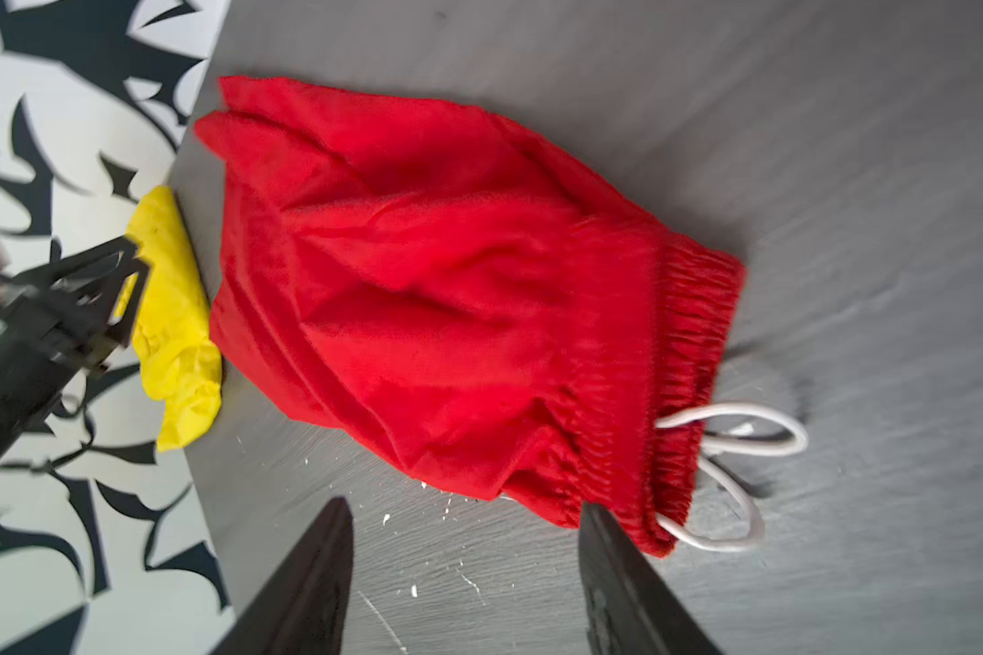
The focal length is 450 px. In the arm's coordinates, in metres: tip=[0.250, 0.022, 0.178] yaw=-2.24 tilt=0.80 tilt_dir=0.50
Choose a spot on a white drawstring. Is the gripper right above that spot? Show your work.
White drawstring: pixel (729, 483)
Spot straight below the gripper: (694, 334)
Gap right in the picture ≈ 0.016 m
Gap up in the picture ≈ -0.072 m
Picture right, in the arm's axes = (cos(yaw), sin(yaw)) = (cos(-2.24), sin(-2.24)) = (-0.620, -0.784)
Picture up, in the arm's axes = (-sin(yaw), cos(yaw)) = (0.784, -0.620)
Move = gap right * picture right + gap up * picture up = 0.016 * (-0.620, -0.784) + (-0.072) * (0.784, -0.620) = (-0.066, 0.032) m
Goal = tip + move = (0.250, 0.022) + (-0.066, 0.032) = (0.184, 0.054) m
Distance to move = sqrt((-0.066)^2 + 0.032^2) = 0.073 m
Lined up (within 0.02 m)? 0.073 >= 0.02, so no
